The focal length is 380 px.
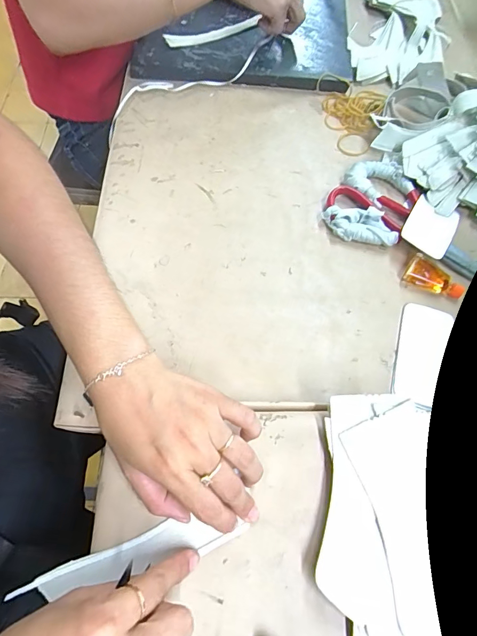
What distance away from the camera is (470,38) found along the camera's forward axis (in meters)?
0.625

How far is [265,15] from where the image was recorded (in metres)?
0.506

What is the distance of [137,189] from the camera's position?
45.9 centimetres

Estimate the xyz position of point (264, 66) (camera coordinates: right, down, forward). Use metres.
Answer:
(0.037, -0.352, 0.531)

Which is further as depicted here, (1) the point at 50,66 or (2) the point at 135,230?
(1) the point at 50,66

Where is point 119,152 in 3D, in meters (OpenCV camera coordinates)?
(-0.150, -0.208, 0.478)

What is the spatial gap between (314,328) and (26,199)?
0.277m

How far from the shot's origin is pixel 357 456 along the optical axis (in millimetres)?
295

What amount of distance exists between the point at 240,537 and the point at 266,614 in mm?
50

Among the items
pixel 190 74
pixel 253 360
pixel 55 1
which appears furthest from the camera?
pixel 190 74

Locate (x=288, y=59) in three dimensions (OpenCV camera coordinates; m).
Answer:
(0.074, -0.378, 0.556)

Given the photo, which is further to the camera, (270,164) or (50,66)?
(50,66)

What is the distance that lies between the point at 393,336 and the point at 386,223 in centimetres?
13.7

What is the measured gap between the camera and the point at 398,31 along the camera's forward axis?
1.961 feet

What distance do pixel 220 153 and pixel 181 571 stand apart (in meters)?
0.442

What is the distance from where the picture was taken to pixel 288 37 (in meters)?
0.549

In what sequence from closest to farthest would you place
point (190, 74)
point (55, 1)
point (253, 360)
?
point (253, 360)
point (55, 1)
point (190, 74)

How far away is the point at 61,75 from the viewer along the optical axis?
1.824ft

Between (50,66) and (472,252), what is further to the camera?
(50,66)

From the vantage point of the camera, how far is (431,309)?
40.1 cm

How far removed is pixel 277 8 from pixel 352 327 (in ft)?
1.432

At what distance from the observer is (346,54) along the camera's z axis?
0.547m

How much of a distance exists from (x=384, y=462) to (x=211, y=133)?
43.3 centimetres
